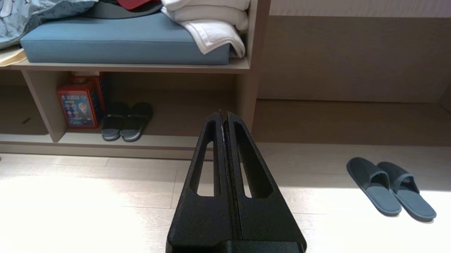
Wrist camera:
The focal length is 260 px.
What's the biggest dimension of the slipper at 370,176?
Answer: The object referred to as the slipper at 370,176 is roughly 10.4 in long.
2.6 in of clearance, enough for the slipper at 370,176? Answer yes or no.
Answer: No.
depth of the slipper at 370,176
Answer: In camera coordinates, the slipper at 370,176 has a depth of 38.3 in.
